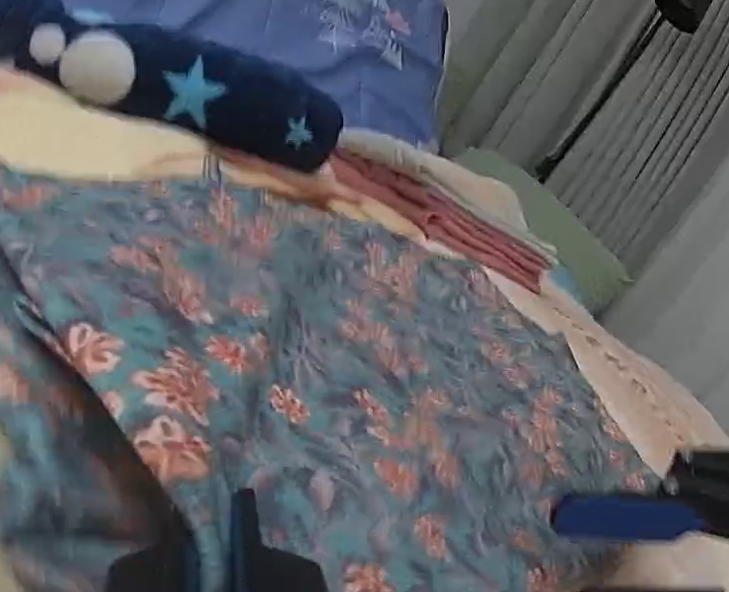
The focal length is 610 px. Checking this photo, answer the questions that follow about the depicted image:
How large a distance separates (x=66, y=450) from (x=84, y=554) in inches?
1.24

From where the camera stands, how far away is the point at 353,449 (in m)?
0.233

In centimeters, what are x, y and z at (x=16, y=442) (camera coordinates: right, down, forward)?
(-9.5, 4.0, 14.3)

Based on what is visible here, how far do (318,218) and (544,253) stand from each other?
0.352 meters

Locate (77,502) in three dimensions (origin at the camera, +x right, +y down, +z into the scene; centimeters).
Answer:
(-7.4, 5.4, 13.9)

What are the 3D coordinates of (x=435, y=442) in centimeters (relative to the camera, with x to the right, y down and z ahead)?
(3.5, 6.7, 27.7)

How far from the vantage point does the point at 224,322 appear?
241 mm

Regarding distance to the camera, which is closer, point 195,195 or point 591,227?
point 195,195

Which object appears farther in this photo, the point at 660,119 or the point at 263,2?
the point at 660,119

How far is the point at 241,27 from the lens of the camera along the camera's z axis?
44.71 inches

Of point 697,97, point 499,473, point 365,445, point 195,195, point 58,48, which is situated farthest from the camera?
point 697,97

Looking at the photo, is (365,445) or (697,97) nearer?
(365,445)

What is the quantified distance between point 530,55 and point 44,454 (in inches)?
73.01

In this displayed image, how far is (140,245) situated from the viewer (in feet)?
0.836

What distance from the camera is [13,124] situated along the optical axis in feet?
1.016

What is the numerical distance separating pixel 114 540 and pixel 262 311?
0.473ft

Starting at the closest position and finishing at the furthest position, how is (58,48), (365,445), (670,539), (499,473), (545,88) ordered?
1. (670,539)
2. (365,445)
3. (499,473)
4. (58,48)
5. (545,88)

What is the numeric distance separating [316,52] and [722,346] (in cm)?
113.3

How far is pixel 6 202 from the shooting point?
0.734 ft

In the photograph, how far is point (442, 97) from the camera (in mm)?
1763

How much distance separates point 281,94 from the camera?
1.606 ft

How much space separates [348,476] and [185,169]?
0.254 metres

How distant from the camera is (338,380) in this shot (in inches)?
10.60
